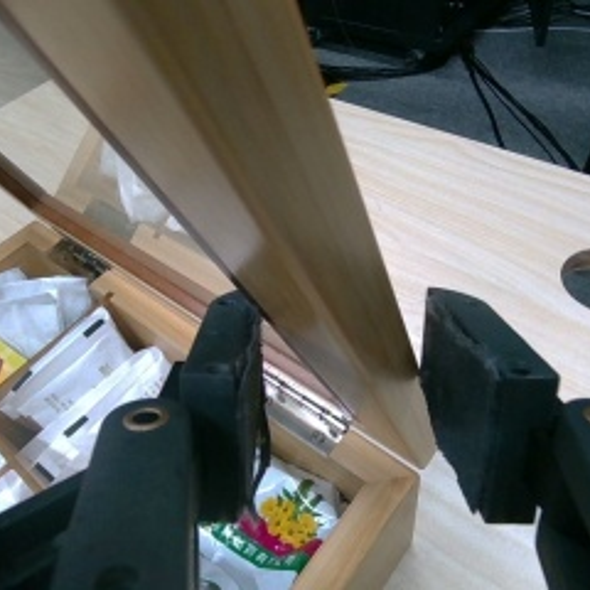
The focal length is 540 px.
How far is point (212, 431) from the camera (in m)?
0.072
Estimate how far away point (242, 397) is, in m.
0.073
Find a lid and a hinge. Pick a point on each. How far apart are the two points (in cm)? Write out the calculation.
Lid: pixel (200, 99), depth ≈ 4.6 cm
Hinge: pixel (298, 411), depth ≈ 18.9 cm
Offset across the image ≈ 5.9 cm
Depth offset = 18.9 − 4.6 = 14.3 cm
Straight-line distance = √(offset across the image² + depth offset²) = √(5.9² + 14.3²) = 15.5 cm
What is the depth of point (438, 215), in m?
0.350
